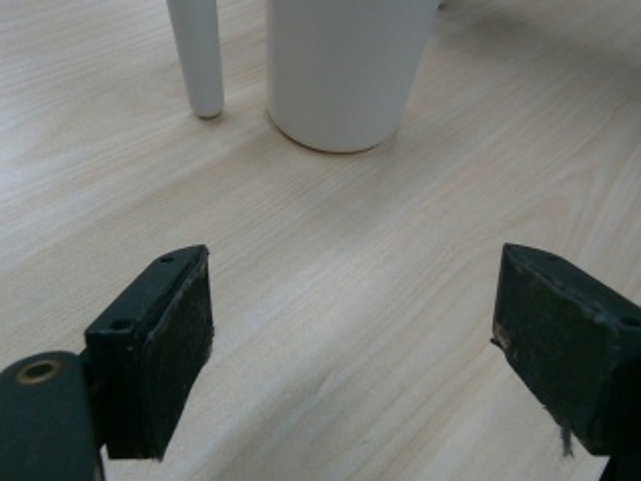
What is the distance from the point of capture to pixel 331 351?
0.501 feet

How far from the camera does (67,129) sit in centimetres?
20.9

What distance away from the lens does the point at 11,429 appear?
2.15 inches

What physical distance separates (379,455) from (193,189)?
13.0 cm

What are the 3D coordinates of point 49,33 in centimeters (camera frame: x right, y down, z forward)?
(-16.3, -12.4, 25.8)

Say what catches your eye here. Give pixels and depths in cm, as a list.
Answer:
- white cup (343, 69): 17.9 cm
- toothbrush handle (197, 51): 18.8 cm

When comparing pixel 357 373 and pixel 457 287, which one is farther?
pixel 457 287

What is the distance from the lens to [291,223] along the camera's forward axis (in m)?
0.186

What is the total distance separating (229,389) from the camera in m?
0.141

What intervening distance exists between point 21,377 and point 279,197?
0.455ft

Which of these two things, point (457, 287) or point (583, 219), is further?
point (583, 219)

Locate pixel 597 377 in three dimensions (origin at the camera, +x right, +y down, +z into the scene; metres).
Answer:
(0.044, 0.022, 0.069)

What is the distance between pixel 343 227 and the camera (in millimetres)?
188

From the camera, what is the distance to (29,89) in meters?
0.225

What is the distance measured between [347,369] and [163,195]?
10.8 centimetres

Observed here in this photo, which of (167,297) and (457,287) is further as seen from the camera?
(457,287)

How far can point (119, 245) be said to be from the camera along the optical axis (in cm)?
17.1

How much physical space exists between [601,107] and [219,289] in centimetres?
25.6
